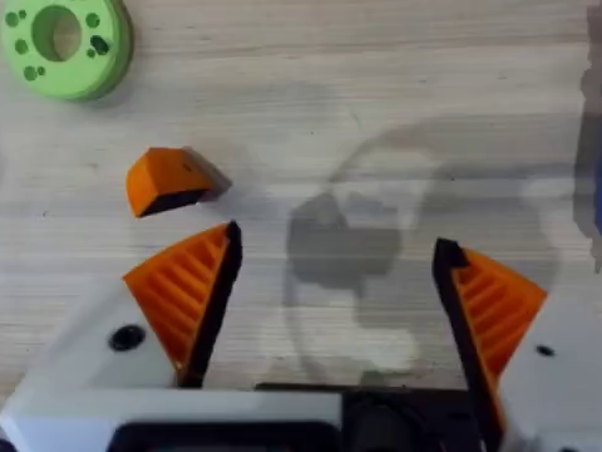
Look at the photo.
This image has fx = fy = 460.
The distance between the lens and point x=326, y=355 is 347 millimeters.
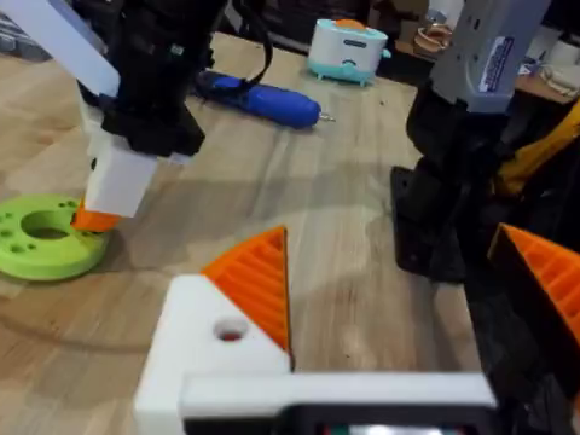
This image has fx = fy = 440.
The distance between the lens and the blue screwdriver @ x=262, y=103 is 608 millimeters.
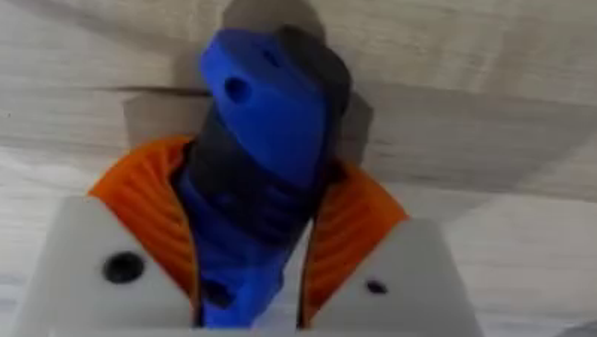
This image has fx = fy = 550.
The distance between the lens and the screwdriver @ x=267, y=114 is 164 millimeters.
